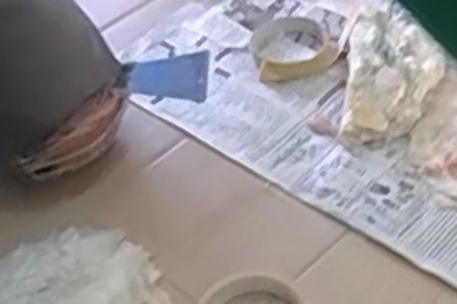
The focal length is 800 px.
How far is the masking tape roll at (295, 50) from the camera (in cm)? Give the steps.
Endpoints: (250, 48), (340, 48)
True size ≈ 9.5 cm
Size in the image = 340 - 250 = 90 px
Depth = focal length · true size / size in the image = 800 · 9.5 / 90 = 84.4 cm
